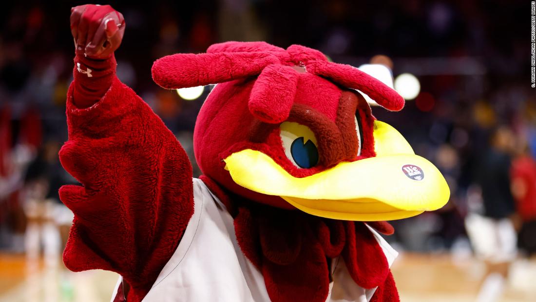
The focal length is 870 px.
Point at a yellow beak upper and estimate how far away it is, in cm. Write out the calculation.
Position in the image: (352, 182)
Endpoints: (232, 178), (446, 185)
Apparent span = sqrt((446 - 232)**2 + (185 - 178)**2) = 214 px
Physical span ~ 37.3 cm
Depth = focal length * physical span / apparent span = 870 * 37.3 / 214 = 151.6 cm
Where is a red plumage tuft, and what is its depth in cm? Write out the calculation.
Position in the image: (268, 80)
Endpoints: (154, 63), (403, 100)
Apparent span = sqrt((403 - 154)**2 + (100 - 63)**2) = 252 px
Physical span ~ 45.6 cm
Depth = focal length * physical span / apparent span = 870 * 45.6 / 252 = 157.4 cm
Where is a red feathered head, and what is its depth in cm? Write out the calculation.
Position in the image: (294, 130)
Endpoints: (156, 61), (439, 203)
Apparent span = sqrt((439 - 156)**2 + (203 - 61)**2) = 317 px
Physical span ~ 57.3 cm
Depth = focal length * physical span / apparent span = 870 * 57.3 / 317 = 157.3 cm
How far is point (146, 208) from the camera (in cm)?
153.7
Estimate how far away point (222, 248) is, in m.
1.60
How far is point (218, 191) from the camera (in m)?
1.67
